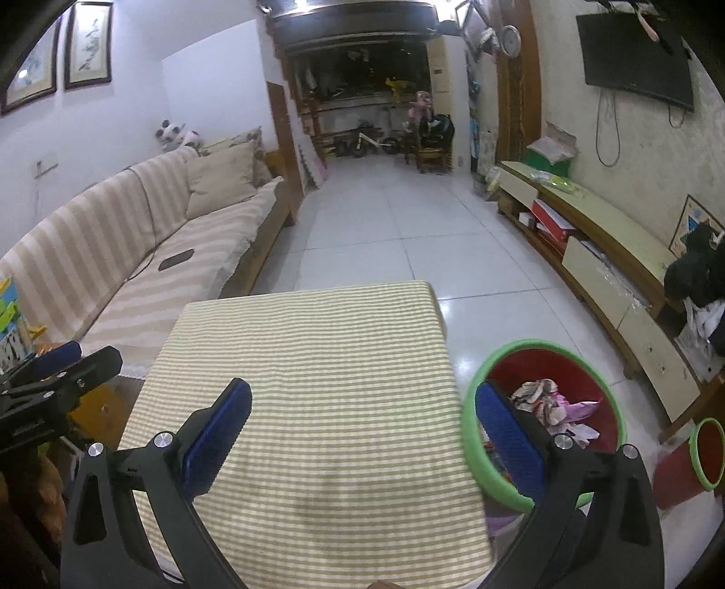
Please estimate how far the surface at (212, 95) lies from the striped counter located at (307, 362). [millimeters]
The distance is about 2110 mm.
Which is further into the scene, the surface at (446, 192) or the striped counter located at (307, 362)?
The surface at (446, 192) is the more distant one.
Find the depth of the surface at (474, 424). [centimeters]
It's roughly 27.1 cm from the lens.
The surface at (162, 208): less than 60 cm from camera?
no
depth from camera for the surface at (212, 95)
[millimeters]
Close to 1353 mm.
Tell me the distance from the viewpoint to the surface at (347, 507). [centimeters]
Close to 24.4 cm.
